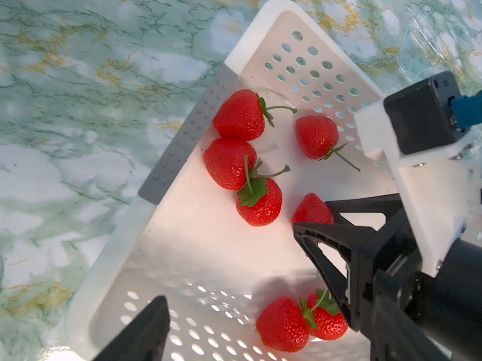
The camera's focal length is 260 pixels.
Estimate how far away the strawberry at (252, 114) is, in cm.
20.5
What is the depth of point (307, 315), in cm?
22.3
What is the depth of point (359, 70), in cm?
19.2
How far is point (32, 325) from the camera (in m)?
0.165
